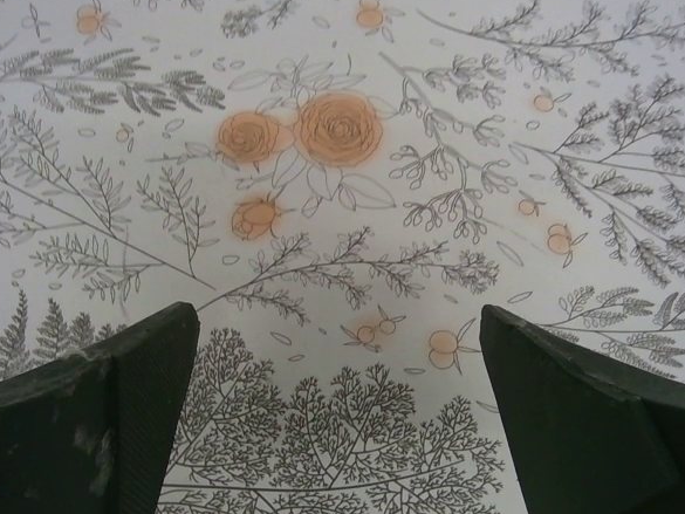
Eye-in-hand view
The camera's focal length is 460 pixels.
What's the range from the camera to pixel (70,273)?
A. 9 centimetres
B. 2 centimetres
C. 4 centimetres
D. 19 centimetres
D.
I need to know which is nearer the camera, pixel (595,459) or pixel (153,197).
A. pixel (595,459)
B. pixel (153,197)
A.
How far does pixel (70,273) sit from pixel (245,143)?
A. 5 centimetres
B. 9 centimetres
B.
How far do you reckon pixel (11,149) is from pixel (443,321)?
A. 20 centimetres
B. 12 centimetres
A.
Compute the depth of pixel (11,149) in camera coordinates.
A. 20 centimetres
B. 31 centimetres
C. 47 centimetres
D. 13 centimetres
A.
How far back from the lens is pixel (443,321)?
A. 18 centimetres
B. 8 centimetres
A.
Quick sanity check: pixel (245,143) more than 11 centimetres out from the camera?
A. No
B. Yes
B.
